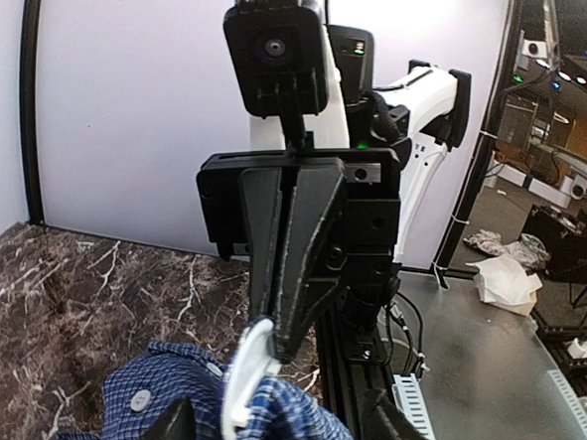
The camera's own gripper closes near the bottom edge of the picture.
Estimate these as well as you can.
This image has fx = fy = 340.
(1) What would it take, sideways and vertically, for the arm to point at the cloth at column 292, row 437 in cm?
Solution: 0.6 centimetres right; 0.6 centimetres down
